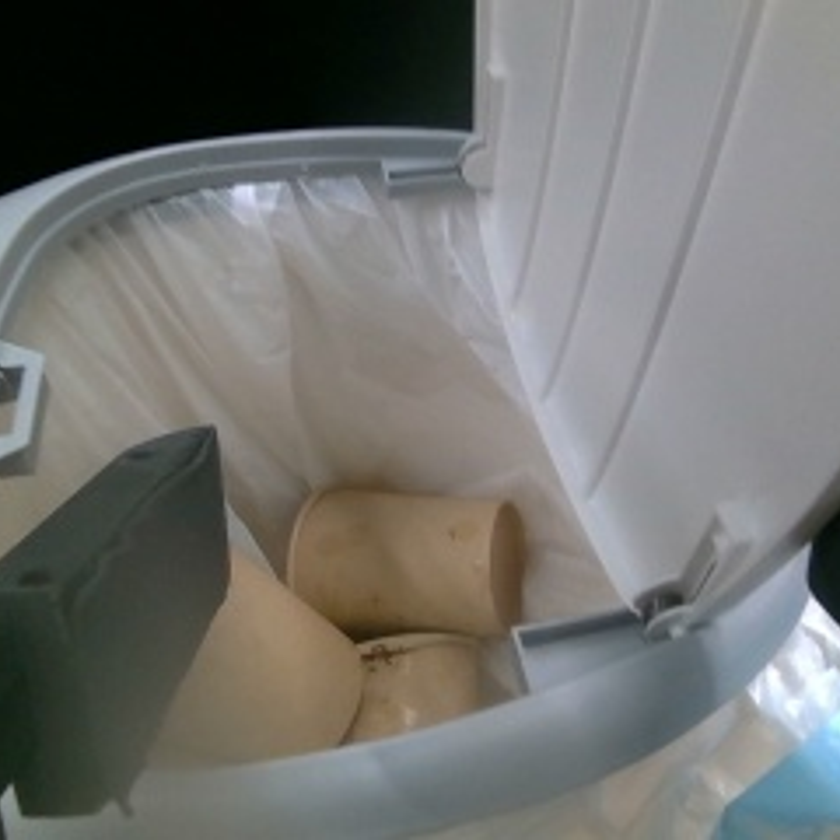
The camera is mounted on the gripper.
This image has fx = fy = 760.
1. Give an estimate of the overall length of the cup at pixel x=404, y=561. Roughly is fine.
9 centimetres
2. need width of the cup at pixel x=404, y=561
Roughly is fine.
5 centimetres
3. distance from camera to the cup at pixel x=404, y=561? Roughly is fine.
30 centimetres
